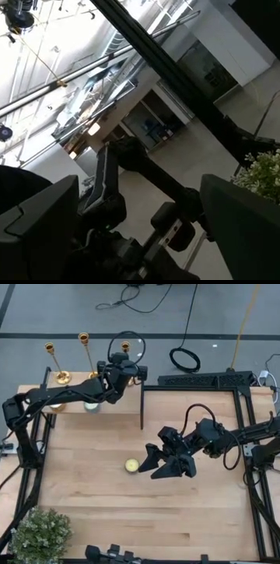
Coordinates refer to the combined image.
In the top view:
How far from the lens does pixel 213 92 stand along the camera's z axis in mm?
5531

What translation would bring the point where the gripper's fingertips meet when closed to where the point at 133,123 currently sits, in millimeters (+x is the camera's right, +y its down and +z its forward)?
(-164, -387, 5460)

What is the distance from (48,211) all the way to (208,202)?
0.061 metres

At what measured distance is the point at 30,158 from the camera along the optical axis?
5.054m

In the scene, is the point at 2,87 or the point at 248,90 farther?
the point at 248,90

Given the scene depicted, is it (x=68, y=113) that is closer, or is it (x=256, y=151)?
(x=256, y=151)

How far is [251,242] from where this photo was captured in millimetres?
76

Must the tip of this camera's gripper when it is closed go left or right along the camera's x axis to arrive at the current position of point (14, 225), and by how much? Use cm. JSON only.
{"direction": "left", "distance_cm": 3.0}

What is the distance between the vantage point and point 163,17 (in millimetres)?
5051

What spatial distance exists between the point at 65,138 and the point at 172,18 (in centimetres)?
331.6

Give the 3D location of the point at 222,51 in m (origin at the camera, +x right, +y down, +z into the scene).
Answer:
(1.621, -1.766, 5.172)

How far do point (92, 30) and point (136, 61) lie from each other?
1.533 metres

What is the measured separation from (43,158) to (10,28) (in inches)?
116.31

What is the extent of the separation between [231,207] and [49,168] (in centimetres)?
546.5

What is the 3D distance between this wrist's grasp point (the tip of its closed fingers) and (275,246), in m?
0.056

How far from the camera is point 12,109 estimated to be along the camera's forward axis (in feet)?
8.778

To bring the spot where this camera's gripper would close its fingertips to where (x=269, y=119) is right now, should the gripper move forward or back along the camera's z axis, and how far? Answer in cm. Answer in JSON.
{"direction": "forward", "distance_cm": 377.0}

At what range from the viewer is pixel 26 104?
2872 mm

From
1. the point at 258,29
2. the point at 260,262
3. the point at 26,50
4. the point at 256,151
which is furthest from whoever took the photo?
the point at 258,29

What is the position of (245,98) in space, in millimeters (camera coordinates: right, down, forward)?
(2126, -848, 5362)

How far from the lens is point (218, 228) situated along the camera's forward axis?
0.307 feet

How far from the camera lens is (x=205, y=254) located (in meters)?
2.259

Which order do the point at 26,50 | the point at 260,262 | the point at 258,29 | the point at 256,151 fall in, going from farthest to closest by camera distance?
the point at 258,29, the point at 26,50, the point at 256,151, the point at 260,262

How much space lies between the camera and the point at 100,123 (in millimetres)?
5467

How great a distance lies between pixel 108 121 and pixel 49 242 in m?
5.484

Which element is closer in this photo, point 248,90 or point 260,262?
point 260,262

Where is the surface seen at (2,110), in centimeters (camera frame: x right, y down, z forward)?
(-149.4, -32.4, 257.1)
